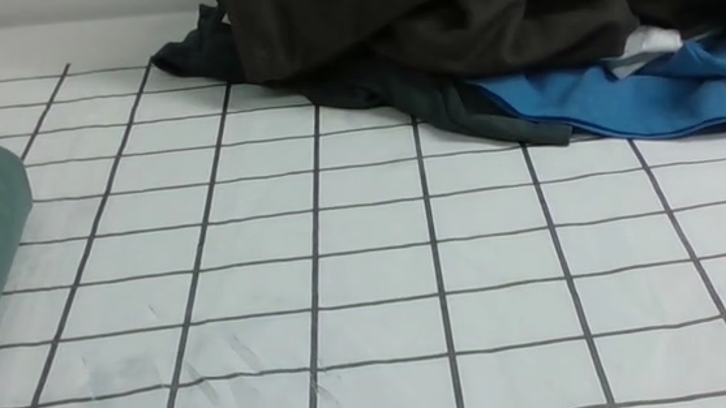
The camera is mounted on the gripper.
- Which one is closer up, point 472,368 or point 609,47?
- Point 472,368
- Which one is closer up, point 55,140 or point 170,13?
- Point 55,140
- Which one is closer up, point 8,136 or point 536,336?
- Point 536,336
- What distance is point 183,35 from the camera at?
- 0.74 metres
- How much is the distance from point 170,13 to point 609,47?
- 0.32 metres
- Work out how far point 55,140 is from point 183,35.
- 0.14 metres
